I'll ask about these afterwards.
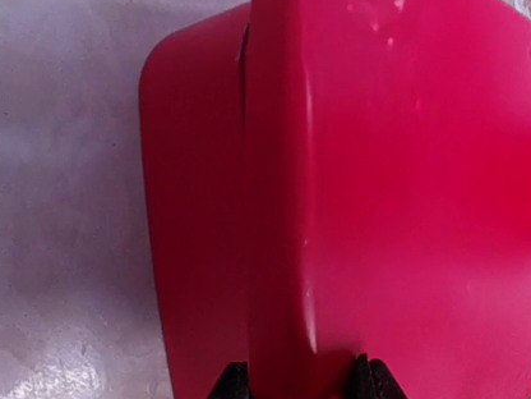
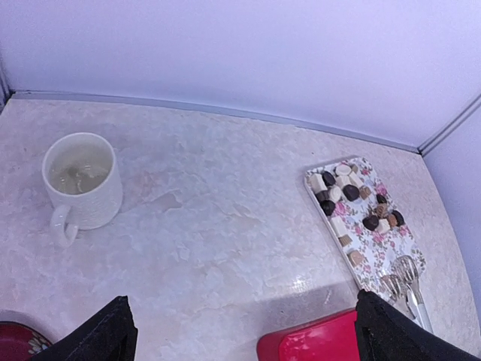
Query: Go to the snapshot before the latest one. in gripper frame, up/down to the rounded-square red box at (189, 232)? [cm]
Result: Up by 2 centimeters.
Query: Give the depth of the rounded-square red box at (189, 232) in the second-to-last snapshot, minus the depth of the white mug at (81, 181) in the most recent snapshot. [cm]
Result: -21 centimeters.
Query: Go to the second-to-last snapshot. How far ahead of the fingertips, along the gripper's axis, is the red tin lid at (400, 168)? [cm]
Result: 2 centimeters.
